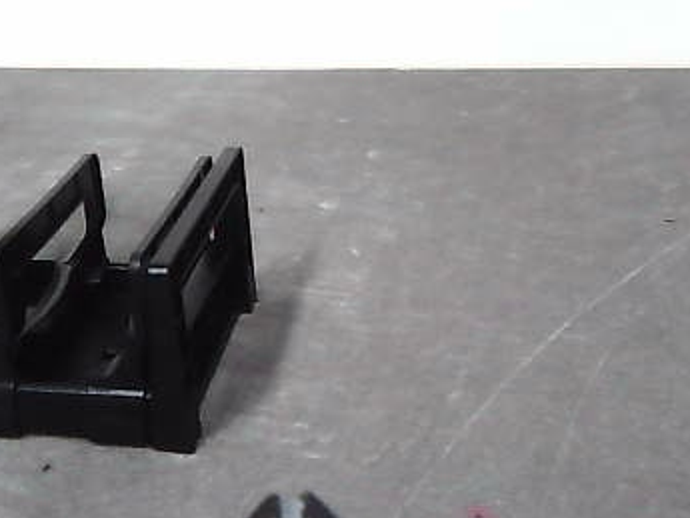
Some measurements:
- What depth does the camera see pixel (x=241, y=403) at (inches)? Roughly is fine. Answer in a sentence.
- The distance from the camera to pixel (x=241, y=403) is 14 in.
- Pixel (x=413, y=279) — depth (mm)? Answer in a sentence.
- Relative to the camera, pixel (x=413, y=279) sits at a depth of 453 mm.
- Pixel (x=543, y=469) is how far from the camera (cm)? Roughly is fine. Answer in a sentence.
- Pixel (x=543, y=469) lies at roughly 32 cm from the camera.
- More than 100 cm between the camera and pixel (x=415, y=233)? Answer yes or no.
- no
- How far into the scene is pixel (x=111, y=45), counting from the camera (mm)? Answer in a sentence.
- The estimated depth of pixel (x=111, y=45) from the camera is 808 mm.
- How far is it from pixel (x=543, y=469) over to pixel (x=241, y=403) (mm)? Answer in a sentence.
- The segment joining pixel (x=543, y=469) and pixel (x=241, y=403) has a length of 122 mm.
